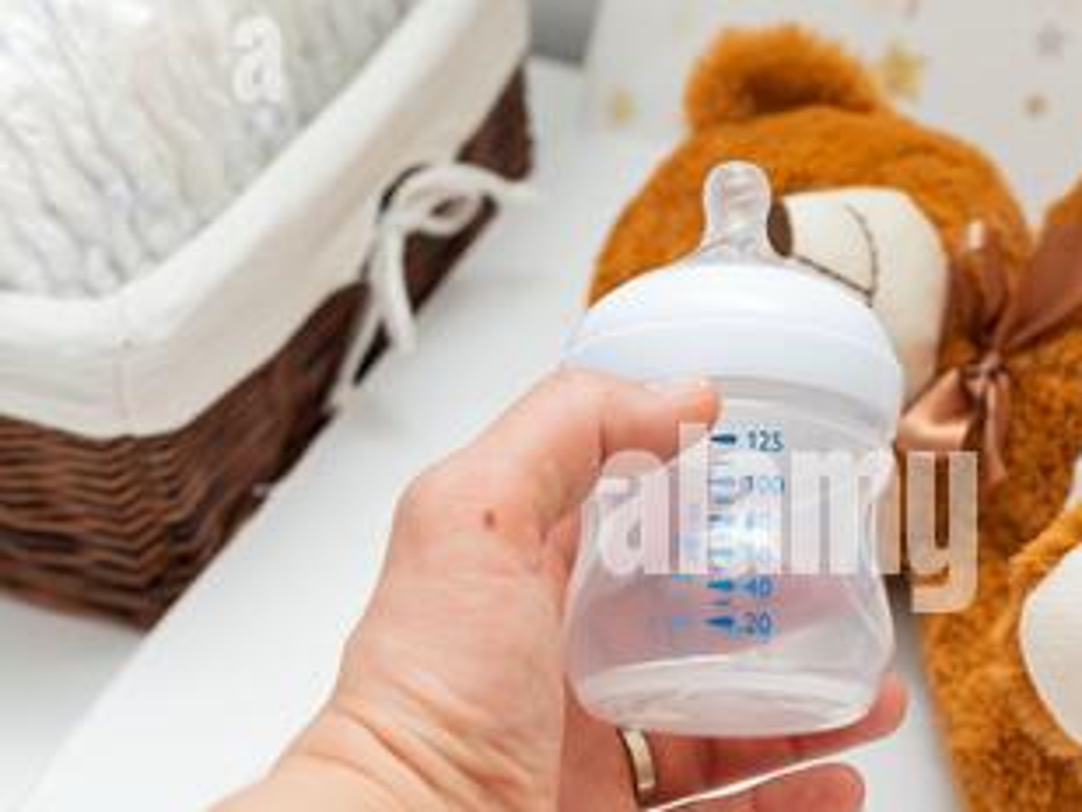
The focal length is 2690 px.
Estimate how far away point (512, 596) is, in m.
0.59
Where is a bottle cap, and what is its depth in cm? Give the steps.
Location: (744, 316)
Opposite edges: (614, 292), (891, 344)
Apparent size = sqrt((891 - 614)^2 + (344 - 292)^2) = 282 px
Physical size ≈ 6.1 cm
Depth = focal length * physical size / apparent size = 2690 * 6.1 / 282 = 58.2 cm
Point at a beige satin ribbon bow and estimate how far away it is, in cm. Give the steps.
Location: (1003, 334)
Opposite edges: (933, 449), (1073, 225)
Apparent size = sqrt((1073 - 933)^2 + (449 - 225)^2) = 264 px
Physical size ≈ 7.2 cm
Depth = focal length * physical size / apparent size = 2690 * 7.2 / 264 = 73.4 cm
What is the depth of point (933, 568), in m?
0.74
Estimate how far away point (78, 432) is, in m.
0.72
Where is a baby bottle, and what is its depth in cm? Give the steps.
Location: (744, 495)
Opposite edges: (723, 733), (758, 173)
Apparent size = sqrt((758 - 723)^2 + (733 - 173)^2) = 561 px
Physical size ≈ 12.6 cm
Depth = focal length * physical size / apparent size = 2690 * 12.6 / 561 = 60.4 cm
